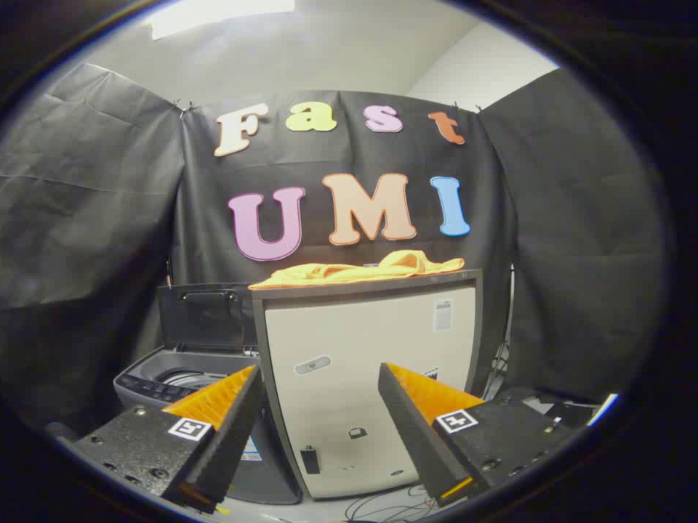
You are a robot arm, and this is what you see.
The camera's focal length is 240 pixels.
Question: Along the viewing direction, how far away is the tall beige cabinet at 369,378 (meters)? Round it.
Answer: roughly 0.33 m

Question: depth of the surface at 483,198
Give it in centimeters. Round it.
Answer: roughly 94 cm

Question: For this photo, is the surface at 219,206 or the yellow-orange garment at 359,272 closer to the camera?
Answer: the yellow-orange garment at 359,272

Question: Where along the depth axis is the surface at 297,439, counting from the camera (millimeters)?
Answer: roughly 297 mm

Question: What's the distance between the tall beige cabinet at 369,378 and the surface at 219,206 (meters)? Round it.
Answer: roughly 0.86 m

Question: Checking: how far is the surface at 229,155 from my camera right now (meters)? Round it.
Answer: roughly 0.82 m

